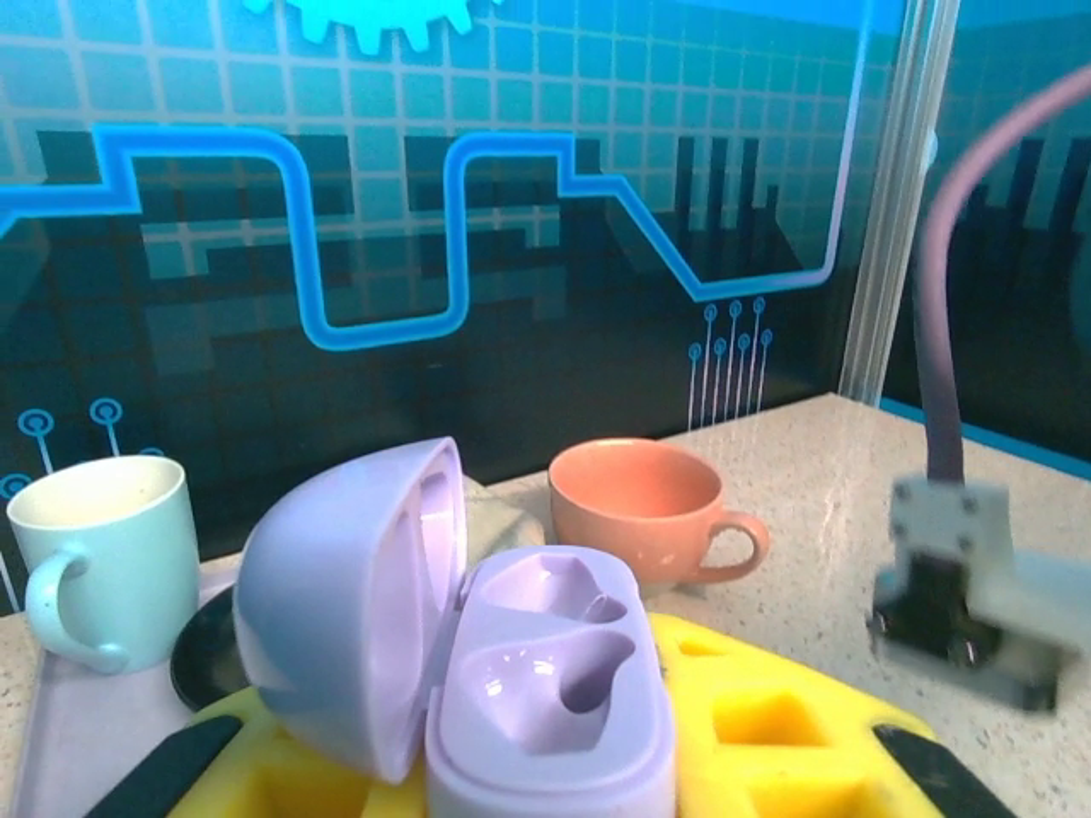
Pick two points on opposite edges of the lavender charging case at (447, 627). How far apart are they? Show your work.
Physical size ≈ 3.9 cm
Endpoints: (237, 627), (648, 627)
Size in the image = 648 - 237 = 411 px
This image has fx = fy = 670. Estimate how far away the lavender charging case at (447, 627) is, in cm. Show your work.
Depth = focal length × physical size / size in the image = 670 × 3.9 / 411 = 6.4 cm
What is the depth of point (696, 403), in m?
0.721
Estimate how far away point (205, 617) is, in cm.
38.8
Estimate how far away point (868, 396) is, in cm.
83.6
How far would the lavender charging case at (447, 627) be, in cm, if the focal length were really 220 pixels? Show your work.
Depth = focal length × physical size / size in the image = 220 × 3.9 / 411 = 2.1 cm
